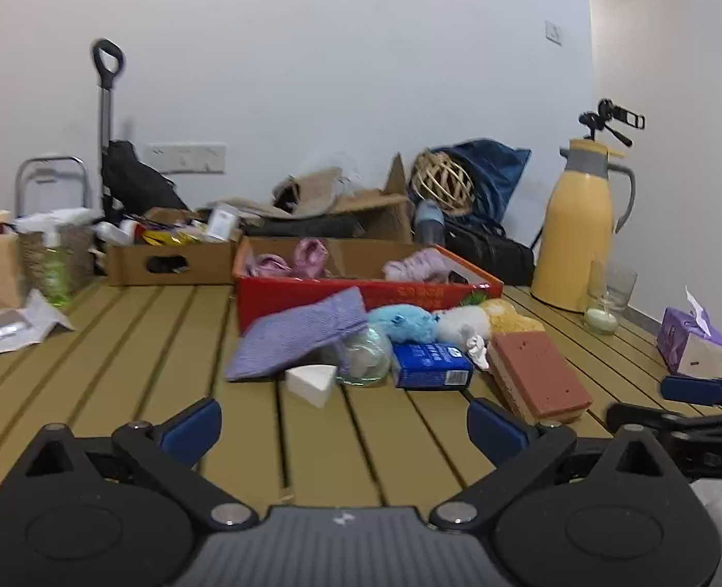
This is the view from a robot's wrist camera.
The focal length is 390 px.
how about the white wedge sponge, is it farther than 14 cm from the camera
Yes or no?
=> Yes
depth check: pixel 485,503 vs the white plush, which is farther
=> white plush
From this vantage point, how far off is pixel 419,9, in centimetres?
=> 102.2
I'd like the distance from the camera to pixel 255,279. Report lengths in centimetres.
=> 39.6
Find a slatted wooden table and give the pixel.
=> 115,375
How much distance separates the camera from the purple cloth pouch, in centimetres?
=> 34.5
